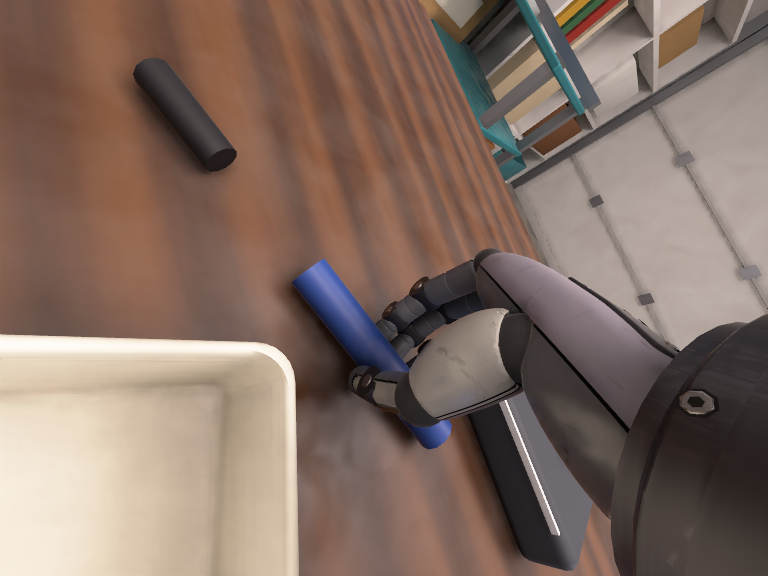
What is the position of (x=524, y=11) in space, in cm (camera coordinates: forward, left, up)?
(104.4, -50.1, 98.6)

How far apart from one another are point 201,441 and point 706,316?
3.945 m

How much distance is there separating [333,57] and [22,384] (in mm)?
290

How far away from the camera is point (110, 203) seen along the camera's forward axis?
107 millimetres

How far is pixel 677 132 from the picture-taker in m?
2.649

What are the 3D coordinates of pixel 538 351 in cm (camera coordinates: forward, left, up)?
(6.7, -3.5, -1.4)

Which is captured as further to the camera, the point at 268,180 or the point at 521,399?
the point at 521,399

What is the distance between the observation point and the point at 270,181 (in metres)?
0.159

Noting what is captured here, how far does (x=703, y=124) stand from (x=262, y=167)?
12.937 feet

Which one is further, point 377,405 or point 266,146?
point 266,146

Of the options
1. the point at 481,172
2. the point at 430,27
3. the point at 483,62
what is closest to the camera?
the point at 481,172

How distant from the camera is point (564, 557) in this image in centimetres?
16.5

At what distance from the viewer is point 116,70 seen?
125mm

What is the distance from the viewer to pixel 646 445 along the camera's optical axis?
0.042 metres

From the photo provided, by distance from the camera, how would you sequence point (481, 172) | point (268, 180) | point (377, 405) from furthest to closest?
point (481, 172), point (268, 180), point (377, 405)

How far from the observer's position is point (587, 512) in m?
0.193

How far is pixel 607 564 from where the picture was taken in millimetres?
258

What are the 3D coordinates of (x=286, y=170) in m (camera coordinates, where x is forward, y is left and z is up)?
(0.170, 0.057, 0.068)

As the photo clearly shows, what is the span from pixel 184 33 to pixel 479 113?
134.2cm

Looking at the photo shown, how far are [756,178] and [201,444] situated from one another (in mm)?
3961

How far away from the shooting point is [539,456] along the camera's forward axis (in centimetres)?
17.8

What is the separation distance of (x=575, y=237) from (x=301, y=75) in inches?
148.78

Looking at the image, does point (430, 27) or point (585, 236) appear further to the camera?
point (585, 236)
